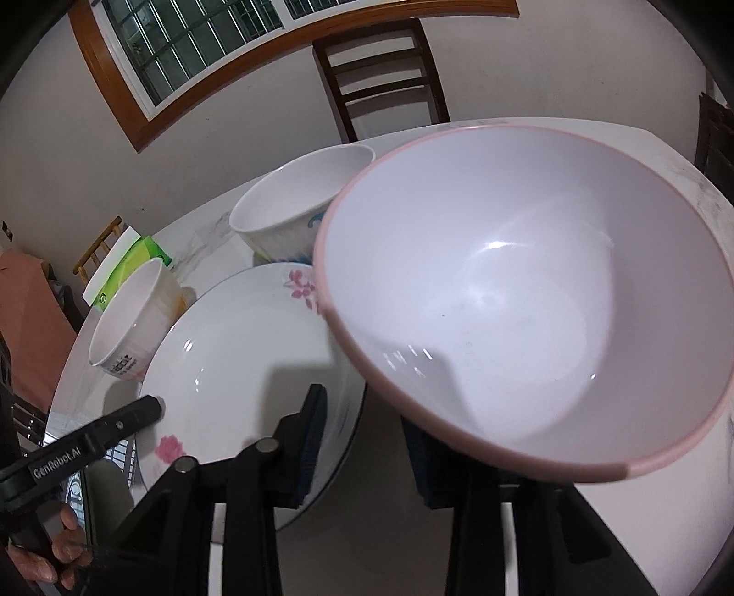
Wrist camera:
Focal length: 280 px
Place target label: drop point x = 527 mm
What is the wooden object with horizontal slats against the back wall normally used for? It is a chair, used for sitting on.
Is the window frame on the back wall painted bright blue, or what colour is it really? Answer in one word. Brown
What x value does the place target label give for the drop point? 527 mm
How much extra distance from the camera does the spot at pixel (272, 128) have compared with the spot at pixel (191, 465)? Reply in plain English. Around 73 cm deeper.
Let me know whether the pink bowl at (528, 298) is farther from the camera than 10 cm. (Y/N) Y
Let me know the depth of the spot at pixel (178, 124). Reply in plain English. Roughly 71 cm from the viewpoint.
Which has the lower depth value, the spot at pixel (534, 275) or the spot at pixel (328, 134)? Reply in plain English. Looks like the spot at pixel (534, 275).
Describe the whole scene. Several bowls and a plate with a floral pattern are on or above a pale table, with black gripper parts in the foreground. Behind the table are a dark wooden chair, a plain wall and a window with bars. Part of a person's hand shows at the lower left.
